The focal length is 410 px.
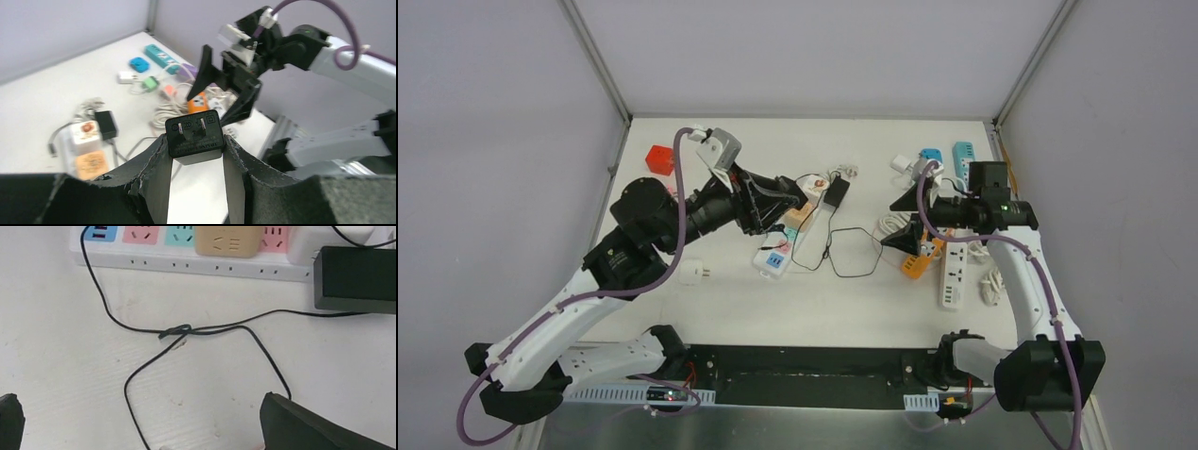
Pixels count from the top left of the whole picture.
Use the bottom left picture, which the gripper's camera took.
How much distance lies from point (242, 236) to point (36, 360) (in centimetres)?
22.3

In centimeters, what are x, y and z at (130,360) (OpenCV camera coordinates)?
(-6.5, 2.1, 38.4)

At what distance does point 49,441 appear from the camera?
354mm

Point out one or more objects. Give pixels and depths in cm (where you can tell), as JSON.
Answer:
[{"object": "black adapter", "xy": [366, 278], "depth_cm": 34.2}, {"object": "thin black cable", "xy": [127, 396]}]

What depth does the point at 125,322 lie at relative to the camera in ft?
1.307

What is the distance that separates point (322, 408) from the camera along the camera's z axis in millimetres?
366

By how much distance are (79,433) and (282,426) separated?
0.267 meters

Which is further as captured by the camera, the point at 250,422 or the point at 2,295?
the point at 2,295

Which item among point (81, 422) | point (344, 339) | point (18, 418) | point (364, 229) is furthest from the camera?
point (344, 339)

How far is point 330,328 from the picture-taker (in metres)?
0.394

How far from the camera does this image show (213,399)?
0.369 metres

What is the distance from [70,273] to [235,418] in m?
0.223

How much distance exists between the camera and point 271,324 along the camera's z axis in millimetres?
396

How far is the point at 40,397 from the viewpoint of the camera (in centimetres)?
36.9

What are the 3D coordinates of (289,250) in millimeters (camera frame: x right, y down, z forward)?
(79, -77, 378)

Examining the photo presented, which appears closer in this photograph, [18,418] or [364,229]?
[18,418]

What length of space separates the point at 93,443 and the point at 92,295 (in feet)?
0.489

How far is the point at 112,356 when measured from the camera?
0.385m
